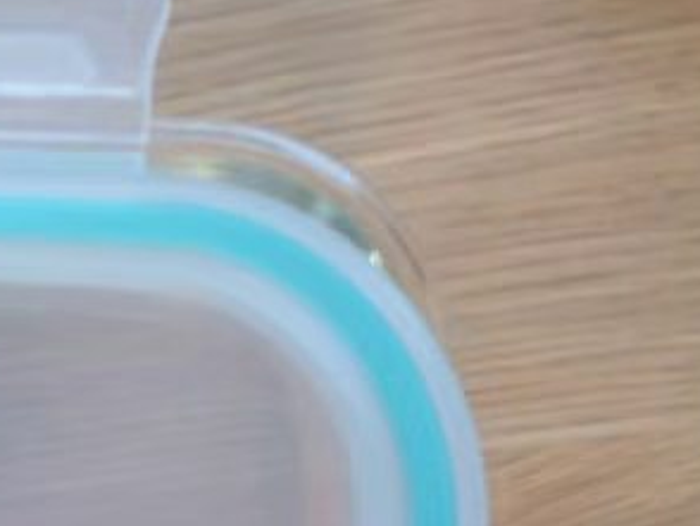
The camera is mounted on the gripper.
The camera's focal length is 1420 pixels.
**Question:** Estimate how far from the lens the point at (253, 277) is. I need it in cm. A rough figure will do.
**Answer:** 24 centimetres, roughly.

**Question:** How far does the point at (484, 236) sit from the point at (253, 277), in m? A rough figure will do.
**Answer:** Just about 0.04 metres.

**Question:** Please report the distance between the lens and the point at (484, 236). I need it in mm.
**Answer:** 247 millimetres or so.

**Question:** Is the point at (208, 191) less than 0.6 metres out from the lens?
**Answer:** Yep

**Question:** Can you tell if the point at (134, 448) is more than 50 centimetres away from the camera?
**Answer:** Nope

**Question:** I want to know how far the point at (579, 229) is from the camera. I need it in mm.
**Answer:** Approximately 248 millimetres.

